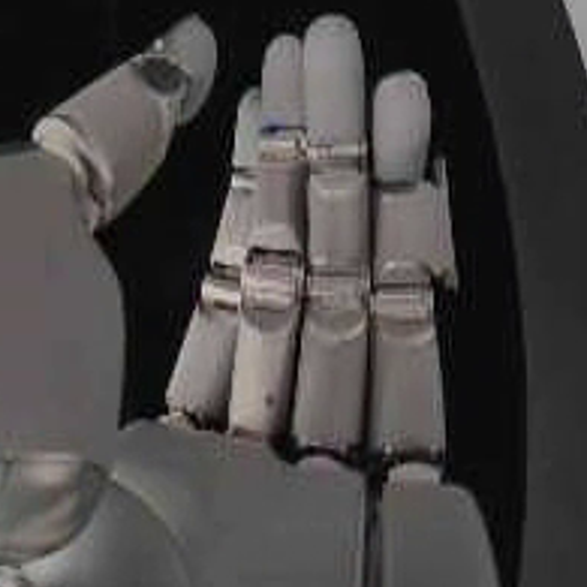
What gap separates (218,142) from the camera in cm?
57.0

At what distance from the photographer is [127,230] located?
1.856ft

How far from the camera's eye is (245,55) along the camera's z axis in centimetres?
57.4

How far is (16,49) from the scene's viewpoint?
56.4 centimetres

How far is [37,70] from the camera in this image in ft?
1.857

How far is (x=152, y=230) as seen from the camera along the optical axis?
57.0 centimetres

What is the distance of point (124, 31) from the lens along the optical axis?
570 millimetres
